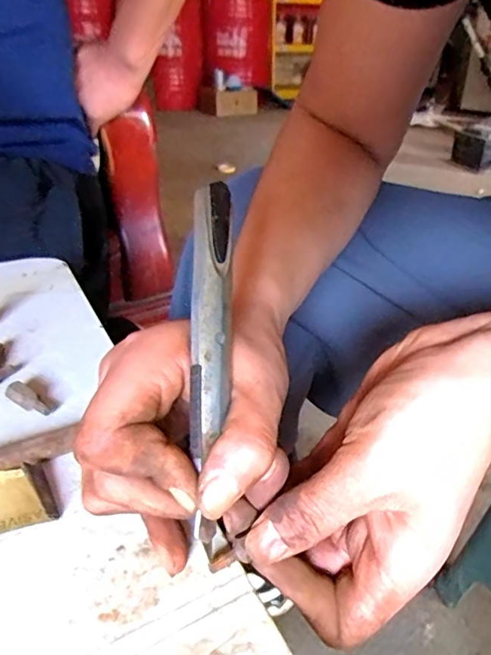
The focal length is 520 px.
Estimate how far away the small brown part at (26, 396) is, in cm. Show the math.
Edges: (8, 385), (50, 413)
Physical span across the line of sight ≈ 2.6 cm
Span in the image = sqrt((50 - 8)^2 + (413 - 385)^2) = 50 px
Depth = focal length * physical span / span in the image = 520 * 2.6 / 50 = 27.0 cm
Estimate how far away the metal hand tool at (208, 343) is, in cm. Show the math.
Edges: (210, 183), (206, 458)
Physical span across the line of sight ≈ 10.7 cm
Span in the image = sqrt((210 - 206)^2 + (458 - 183)^2) = 275 px
Depth = focal length * physical span / span in the image = 520 * 10.7 / 275 = 20.2 cm
